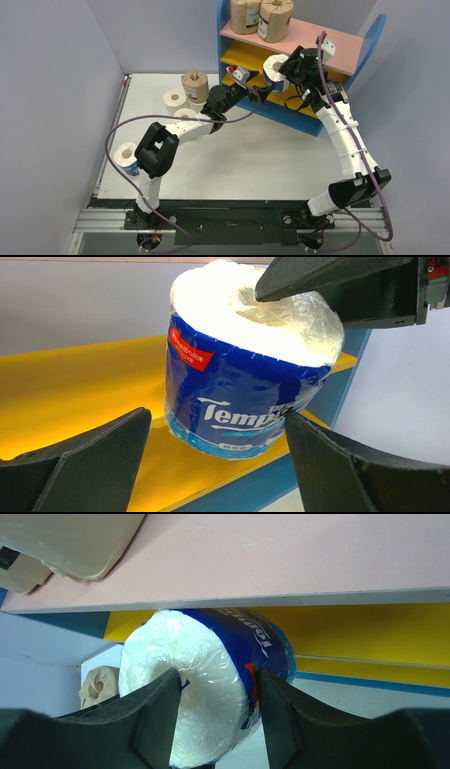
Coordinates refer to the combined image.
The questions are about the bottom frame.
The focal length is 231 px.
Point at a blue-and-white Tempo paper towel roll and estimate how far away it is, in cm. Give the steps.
Position in the image: (212, 674)
Opposite edges: (159, 611), (253, 733)
Size in the image = √((253 - 159)² + (733 - 611)²) = 154 px
Actual size ≈ 9.1 cm
Distance from the camera = focal length · actual size / size in the image = 231 · 9.1 / 154 = 13.6 cm
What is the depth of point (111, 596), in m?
0.160
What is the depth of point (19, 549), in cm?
13.7
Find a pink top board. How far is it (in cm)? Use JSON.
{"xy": [297, 557], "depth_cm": 9.8}
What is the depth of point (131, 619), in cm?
34.9
